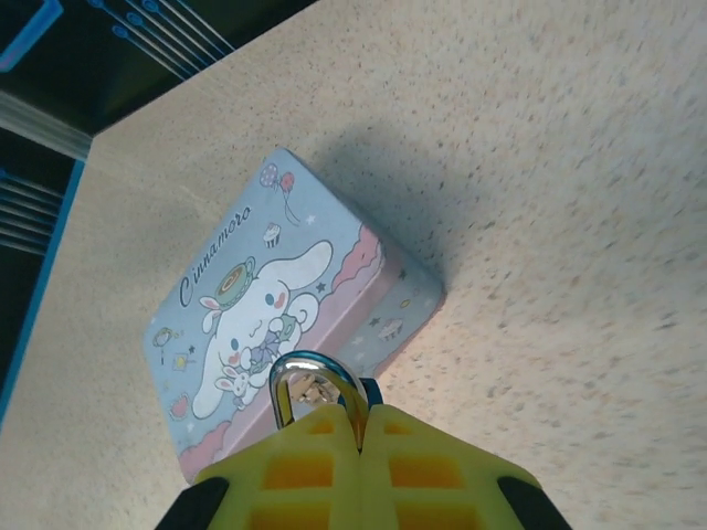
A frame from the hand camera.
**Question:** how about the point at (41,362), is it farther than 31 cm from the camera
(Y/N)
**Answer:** Y

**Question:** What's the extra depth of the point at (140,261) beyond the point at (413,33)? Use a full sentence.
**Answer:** The extra depth of the point at (140,261) over the point at (413,33) is 16.4 cm.

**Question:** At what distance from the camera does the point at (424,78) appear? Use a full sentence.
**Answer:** In this image, the depth of the point at (424,78) is roughly 32.3 cm.

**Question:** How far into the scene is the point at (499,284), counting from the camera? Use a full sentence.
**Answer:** The point at (499,284) has a depth from the camera of 24.3 cm.

